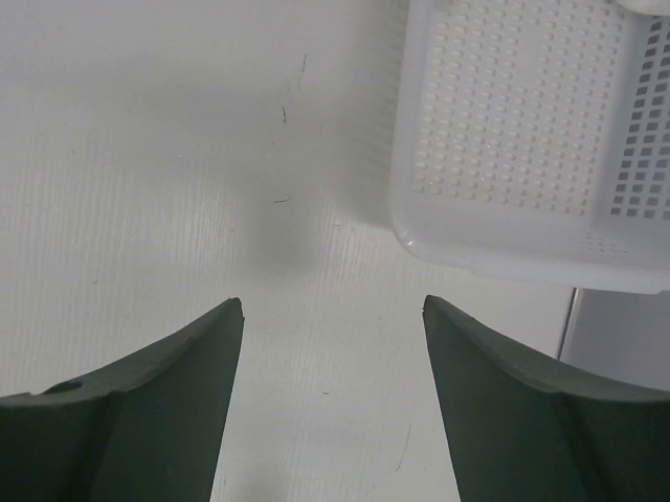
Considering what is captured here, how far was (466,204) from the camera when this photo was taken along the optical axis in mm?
355

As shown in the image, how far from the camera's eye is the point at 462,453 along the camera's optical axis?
0.11 m

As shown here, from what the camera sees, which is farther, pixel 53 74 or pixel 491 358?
pixel 53 74

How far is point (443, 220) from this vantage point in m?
0.35

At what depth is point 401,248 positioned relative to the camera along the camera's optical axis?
353 mm

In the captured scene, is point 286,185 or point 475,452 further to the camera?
point 286,185

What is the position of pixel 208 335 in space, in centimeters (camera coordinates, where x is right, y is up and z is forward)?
(-3.4, -2.1, 10.8)

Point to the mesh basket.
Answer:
[523, 104]

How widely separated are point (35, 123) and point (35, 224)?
0.07 metres

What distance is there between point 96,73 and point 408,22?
227 mm

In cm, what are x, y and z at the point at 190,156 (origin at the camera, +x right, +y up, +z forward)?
(-11.3, 7.8, 31.5)

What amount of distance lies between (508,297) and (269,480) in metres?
0.28

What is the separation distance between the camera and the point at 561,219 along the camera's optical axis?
14.56 inches

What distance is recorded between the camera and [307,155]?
0.33m

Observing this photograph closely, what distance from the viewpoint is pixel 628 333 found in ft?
1.22

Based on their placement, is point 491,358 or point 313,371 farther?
point 313,371

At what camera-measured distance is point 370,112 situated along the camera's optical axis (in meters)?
0.33

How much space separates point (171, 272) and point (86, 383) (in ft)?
0.87
